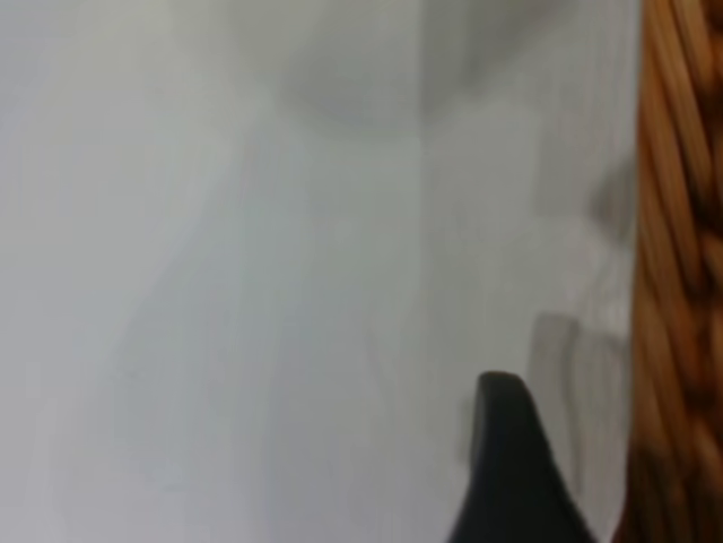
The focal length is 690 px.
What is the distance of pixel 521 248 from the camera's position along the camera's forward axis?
20.8 cm

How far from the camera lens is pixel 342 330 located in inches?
9.25

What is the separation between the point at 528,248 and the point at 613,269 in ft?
0.082

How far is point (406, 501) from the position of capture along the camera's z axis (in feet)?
0.747

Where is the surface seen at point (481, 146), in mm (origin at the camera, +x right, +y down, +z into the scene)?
(34, -41, 212)

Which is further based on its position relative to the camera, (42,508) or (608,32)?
(42,508)

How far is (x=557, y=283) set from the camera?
20.4cm

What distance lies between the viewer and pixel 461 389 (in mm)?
218

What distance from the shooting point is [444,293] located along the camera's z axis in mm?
219

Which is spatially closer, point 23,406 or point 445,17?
point 445,17

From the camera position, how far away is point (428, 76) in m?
0.218

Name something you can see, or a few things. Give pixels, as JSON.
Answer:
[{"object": "wicker basket", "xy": [678, 283]}]

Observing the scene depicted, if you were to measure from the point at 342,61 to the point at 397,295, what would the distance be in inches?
3.15

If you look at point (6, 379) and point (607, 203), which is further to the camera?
point (6, 379)

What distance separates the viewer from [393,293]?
0.227 metres

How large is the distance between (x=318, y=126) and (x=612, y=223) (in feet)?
0.333

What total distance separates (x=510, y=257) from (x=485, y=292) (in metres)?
0.013

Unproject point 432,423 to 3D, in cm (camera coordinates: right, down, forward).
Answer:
(2.0, 4.6, 22.3)
